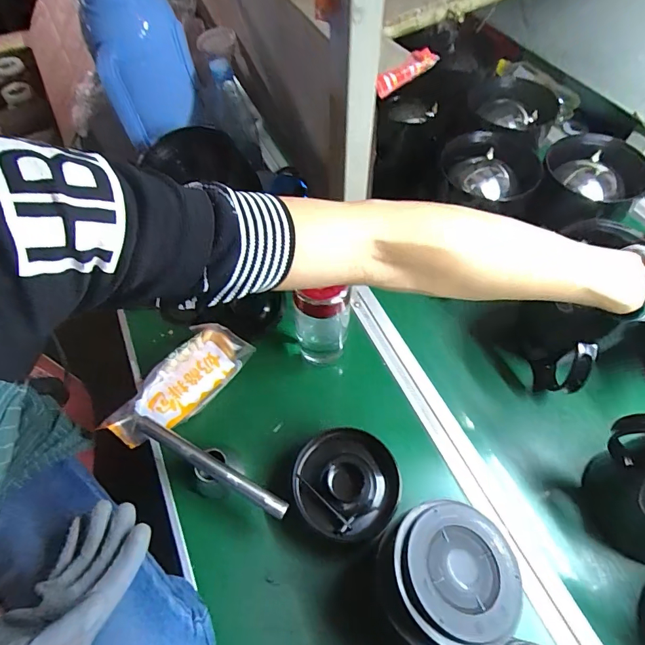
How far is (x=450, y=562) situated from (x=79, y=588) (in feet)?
1.058

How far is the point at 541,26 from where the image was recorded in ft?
2.849

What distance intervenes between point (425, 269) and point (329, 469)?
287mm

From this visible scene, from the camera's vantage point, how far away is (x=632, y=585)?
466 millimetres

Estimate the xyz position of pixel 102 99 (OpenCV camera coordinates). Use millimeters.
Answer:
(-350, -355, 661)

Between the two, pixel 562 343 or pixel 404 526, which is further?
pixel 562 343

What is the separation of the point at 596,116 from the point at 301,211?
927 millimetres

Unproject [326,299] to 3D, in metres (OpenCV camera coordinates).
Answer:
(0.004, -0.025, 0.443)

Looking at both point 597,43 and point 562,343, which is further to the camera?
point 597,43

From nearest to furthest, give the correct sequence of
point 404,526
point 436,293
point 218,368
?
point 436,293 < point 404,526 < point 218,368

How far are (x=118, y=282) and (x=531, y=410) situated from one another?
0.536m

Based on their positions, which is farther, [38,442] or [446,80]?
[446,80]

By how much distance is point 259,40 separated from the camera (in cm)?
60.5

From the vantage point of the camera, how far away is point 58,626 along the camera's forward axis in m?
0.304

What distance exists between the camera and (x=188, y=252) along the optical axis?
0.225 m

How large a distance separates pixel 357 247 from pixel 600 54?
3.293 ft

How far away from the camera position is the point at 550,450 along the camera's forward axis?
0.529m

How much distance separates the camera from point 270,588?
46.1 centimetres

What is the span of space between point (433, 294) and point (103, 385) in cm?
102.7

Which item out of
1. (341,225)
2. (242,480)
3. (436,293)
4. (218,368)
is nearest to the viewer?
(341,225)

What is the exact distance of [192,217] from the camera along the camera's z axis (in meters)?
0.227

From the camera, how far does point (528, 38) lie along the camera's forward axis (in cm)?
89.5

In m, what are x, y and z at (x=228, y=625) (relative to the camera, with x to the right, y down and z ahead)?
(-0.101, 0.325, 0.446)
